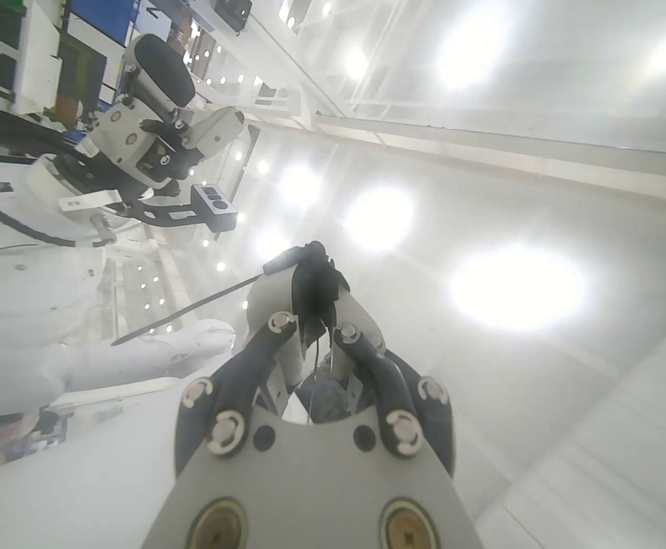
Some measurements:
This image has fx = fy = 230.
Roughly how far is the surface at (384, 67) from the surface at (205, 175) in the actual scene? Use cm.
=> 452.5
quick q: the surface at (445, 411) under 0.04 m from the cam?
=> No.
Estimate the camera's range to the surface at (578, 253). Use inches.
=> 68.3
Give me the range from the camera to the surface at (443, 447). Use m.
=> 0.067
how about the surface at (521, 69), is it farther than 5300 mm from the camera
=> No.
